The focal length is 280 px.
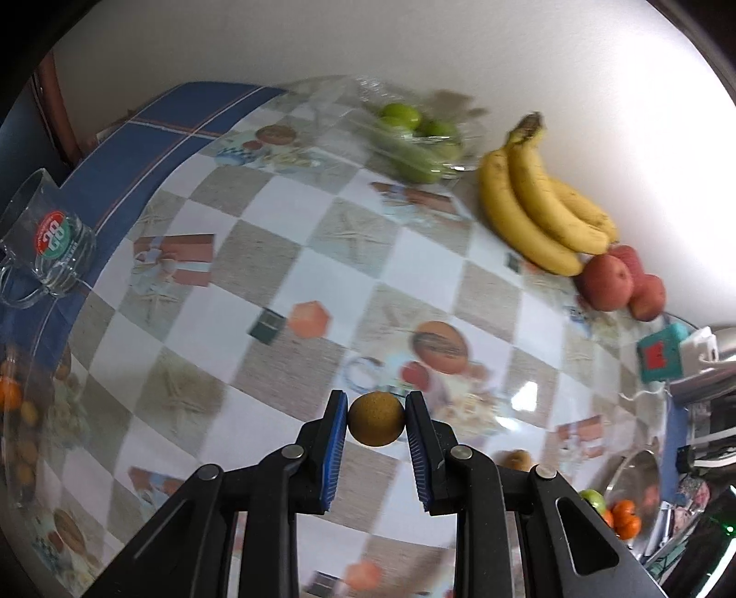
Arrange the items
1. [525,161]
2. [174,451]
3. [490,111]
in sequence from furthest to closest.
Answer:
1. [490,111]
2. [525,161]
3. [174,451]

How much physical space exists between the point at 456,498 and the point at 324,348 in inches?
6.13

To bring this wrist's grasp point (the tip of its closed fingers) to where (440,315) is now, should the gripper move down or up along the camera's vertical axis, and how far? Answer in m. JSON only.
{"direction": "up", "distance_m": 0.042}

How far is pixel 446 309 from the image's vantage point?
0.23m

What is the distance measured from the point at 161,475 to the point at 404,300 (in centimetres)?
24.0

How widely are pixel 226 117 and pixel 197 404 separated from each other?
35.8 centimetres

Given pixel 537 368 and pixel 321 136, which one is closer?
pixel 537 368

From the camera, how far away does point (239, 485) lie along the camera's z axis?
0.06m

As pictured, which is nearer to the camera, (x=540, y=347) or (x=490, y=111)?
(x=540, y=347)

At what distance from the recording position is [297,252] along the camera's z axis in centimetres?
22.1

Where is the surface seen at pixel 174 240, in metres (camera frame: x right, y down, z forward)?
(-0.178, -0.075, 0.201)

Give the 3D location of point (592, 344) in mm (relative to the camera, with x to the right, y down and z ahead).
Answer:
(266, 25, 266)

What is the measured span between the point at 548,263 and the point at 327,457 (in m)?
0.30

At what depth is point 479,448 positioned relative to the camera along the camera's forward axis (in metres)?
0.20

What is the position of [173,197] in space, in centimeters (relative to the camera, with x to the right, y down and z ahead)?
(-19.8, -12.6, 20.9)

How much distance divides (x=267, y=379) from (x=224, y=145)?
0.27m

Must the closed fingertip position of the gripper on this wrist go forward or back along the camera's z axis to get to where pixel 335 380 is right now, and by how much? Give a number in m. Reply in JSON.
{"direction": "forward", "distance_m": 0.067}

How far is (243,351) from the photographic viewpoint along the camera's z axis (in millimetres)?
190

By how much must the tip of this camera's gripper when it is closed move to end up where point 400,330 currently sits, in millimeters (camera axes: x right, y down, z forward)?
(22, -30, 89)

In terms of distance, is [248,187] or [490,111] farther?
[490,111]

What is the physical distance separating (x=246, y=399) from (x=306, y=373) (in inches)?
1.87

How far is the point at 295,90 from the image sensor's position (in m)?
0.31

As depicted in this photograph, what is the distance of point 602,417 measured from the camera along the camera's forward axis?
23.9 centimetres

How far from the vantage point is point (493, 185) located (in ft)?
0.82

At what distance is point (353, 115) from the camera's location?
0.809ft

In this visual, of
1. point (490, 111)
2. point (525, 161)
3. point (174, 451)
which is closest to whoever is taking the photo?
point (174, 451)

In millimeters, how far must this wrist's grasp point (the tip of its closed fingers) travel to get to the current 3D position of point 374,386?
73
